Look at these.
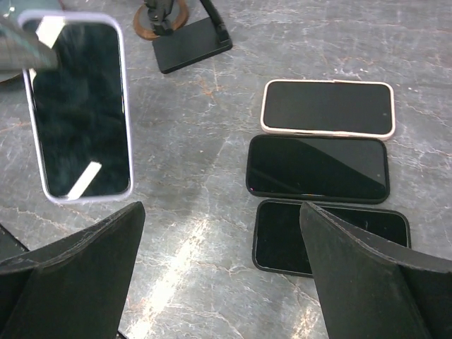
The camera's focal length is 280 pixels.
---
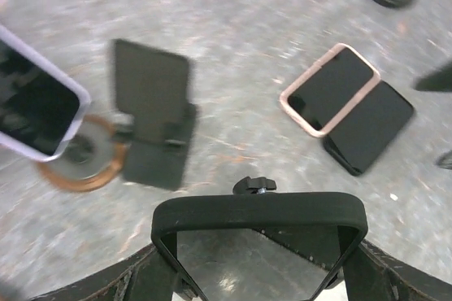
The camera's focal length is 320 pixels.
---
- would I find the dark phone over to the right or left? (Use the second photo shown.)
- Right.
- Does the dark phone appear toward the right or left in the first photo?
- Right.
